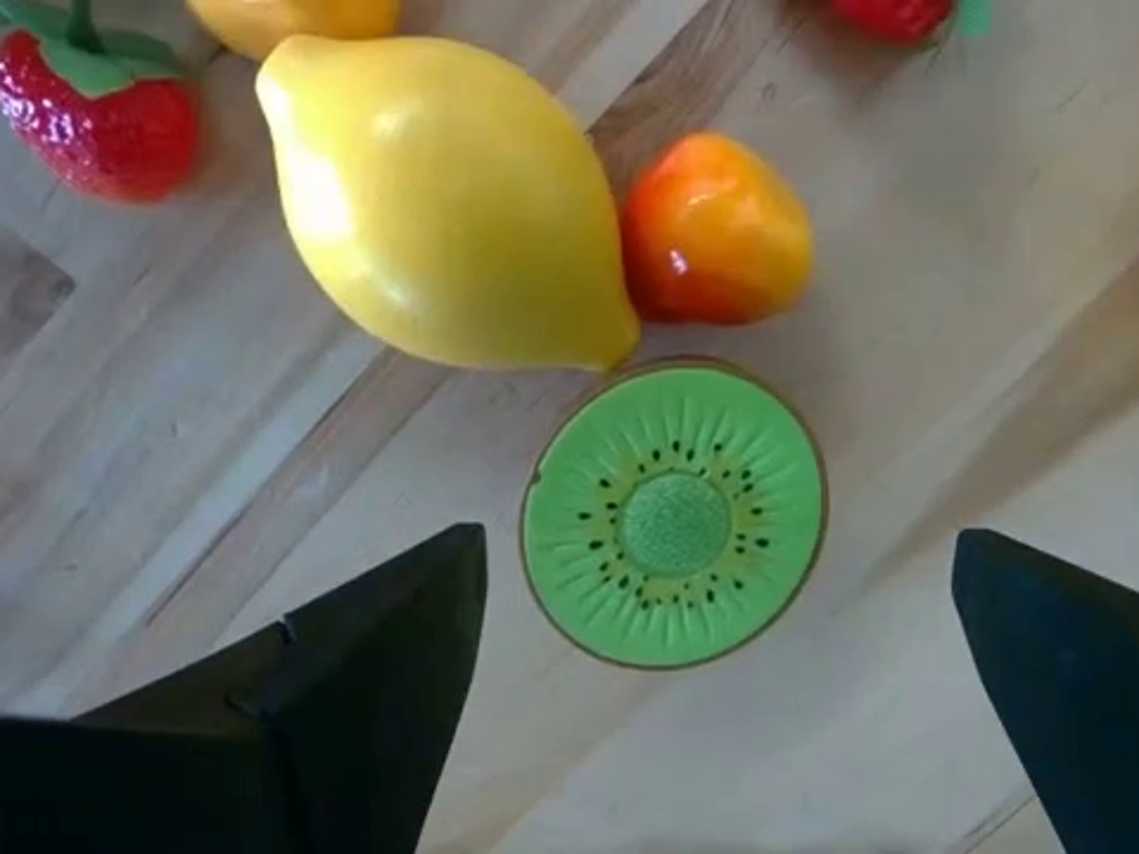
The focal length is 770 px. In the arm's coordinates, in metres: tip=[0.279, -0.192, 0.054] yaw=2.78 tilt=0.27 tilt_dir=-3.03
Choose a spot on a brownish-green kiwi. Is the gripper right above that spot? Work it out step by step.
Brownish-green kiwi: at (675, 499)
Where the gripper would land: (689, 534)
Offset right in the image: about -0.002 m
Offset up in the image: about 0.006 m
Image right, in the arm's axes = (cos(yaw), sin(yaw)) = (cos(2.78), sin(2.78)) = (-0.935, 0.354)
Image up, in the arm's axes = (-sin(yaw), cos(yaw)) = (-0.354, -0.935)
Move = offset right * image right + offset up * image up = -0.002 * (-0.935, 0.354) + 0.006 * (-0.354, -0.935) = (0.000, -0.006) m
Goal = tip + move = (0.279, -0.192) + (0.000, -0.006) = (0.279, -0.198) m
Distance to move = sqrt(0.000^2 + (-0.006)^2) = 0.006 m
Lined up (within 0.02 m)? 0.006 < 0.02, so yes
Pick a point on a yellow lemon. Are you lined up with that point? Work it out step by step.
Yellow lemon: at (447, 200)
Where the gripper would land: (689, 534)
Offset right in the image: about -0.034 m
Offset up in the image: about 0.050 m
Image right, in the arm's axes = (cos(yaw), sin(yaw)) = (cos(2.78), sin(2.78)) = (-0.935, 0.354)
Image up, in the arm's axes = (-sin(yaw), cos(yaw)) = (-0.354, -0.935)
Move = offset right * image right + offset up * image up = -0.034 * (-0.935, 0.354) + 0.050 * (-0.354, -0.935) = (0.014, -0.059) m
Goal = tip + move = (0.279, -0.192) + (0.014, -0.059) = (0.293, -0.251) m
Distance to move = sqrt(0.014^2 + (-0.059)^2) = 0.061 m
Lined up (within 0.02 m)? 0.061 >= 0.02, so no
